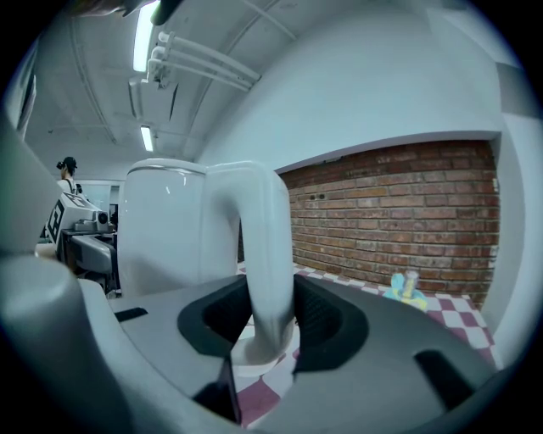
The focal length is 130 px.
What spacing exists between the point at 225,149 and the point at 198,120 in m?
1.377

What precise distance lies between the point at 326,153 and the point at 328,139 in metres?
0.086

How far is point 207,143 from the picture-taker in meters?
2.542

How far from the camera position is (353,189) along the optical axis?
653 millimetres

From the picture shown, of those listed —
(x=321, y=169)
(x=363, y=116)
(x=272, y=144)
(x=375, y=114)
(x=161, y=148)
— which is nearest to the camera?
(x=375, y=114)

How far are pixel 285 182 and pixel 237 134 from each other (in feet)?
3.349

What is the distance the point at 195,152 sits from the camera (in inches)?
129.93

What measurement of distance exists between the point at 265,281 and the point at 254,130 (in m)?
1.402

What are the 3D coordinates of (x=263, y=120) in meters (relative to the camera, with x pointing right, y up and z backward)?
(-0.084, 0.899, -1.043)

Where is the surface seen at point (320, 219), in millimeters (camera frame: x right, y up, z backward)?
(315, -20, -812)

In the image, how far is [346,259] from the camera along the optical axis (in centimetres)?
67.6

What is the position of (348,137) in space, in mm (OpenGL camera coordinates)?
(391, 404, -543)

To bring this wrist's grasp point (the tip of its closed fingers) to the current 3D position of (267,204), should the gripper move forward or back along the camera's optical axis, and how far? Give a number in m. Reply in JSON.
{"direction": "back", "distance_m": 0.030}

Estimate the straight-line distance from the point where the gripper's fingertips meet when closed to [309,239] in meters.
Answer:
0.820

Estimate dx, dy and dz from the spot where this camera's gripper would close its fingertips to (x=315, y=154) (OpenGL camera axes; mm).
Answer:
(260, 416, -587)

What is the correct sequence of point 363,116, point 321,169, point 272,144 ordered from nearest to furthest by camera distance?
1. point 363,116
2. point 321,169
3. point 272,144

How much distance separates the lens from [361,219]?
62.2cm

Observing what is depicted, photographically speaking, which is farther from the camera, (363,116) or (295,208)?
(295,208)

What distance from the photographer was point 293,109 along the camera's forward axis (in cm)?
78.4

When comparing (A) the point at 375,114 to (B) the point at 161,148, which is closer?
(A) the point at 375,114

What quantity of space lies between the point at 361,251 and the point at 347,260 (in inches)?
4.08

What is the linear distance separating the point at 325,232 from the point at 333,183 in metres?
0.316

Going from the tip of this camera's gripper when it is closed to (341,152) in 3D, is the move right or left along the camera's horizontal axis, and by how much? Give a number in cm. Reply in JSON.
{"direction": "right", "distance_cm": 38.4}

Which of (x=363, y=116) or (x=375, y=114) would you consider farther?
(x=363, y=116)

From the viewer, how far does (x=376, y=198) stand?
0.563m

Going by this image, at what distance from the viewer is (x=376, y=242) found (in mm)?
560

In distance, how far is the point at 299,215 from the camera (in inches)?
37.03
